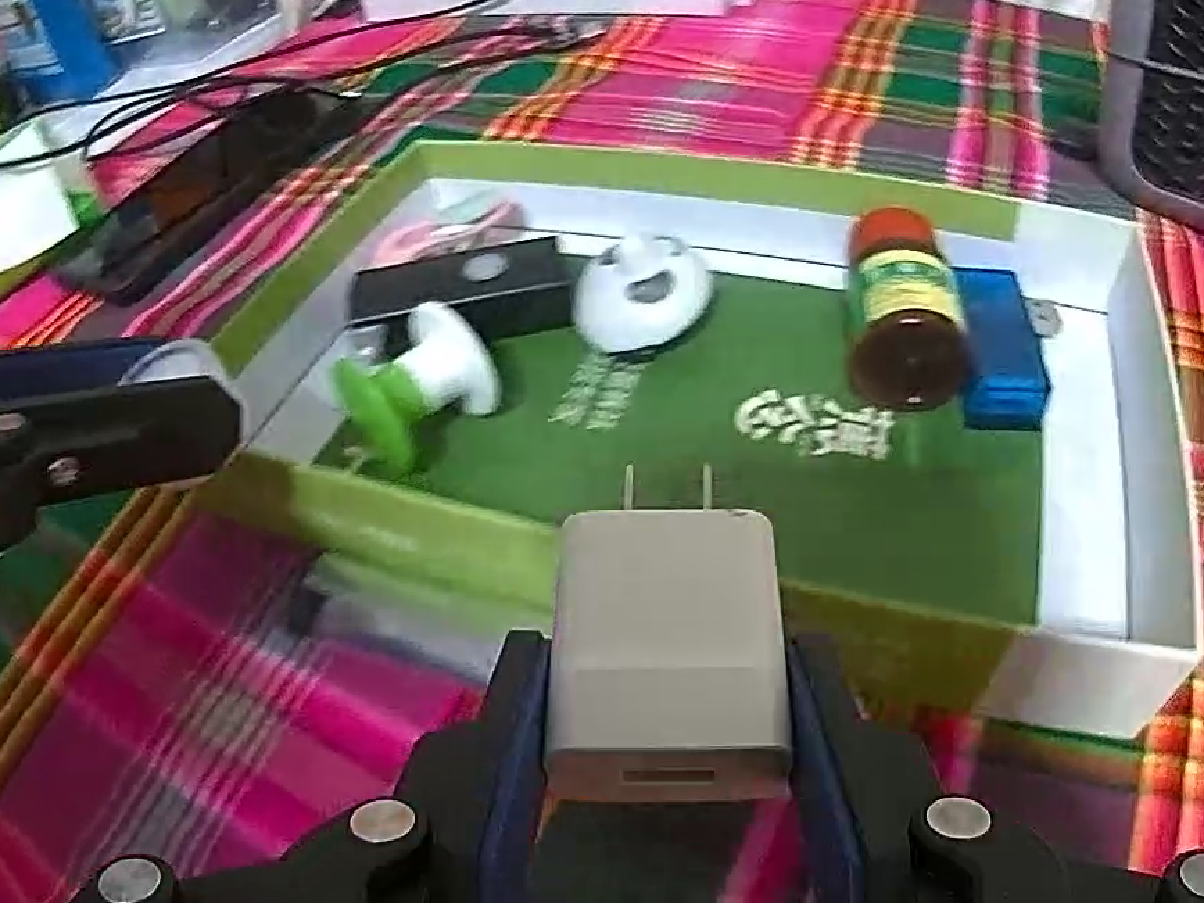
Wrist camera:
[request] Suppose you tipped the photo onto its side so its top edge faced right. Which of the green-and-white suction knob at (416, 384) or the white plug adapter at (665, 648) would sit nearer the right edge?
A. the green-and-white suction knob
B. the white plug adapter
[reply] A.
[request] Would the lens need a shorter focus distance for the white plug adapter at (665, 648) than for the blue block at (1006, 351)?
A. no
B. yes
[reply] B.
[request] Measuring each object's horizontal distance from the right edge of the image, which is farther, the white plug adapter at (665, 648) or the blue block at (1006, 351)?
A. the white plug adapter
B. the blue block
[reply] A.
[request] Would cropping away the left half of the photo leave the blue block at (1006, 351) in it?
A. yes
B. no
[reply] A.
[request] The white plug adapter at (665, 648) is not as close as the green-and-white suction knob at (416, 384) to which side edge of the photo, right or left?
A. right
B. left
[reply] B.
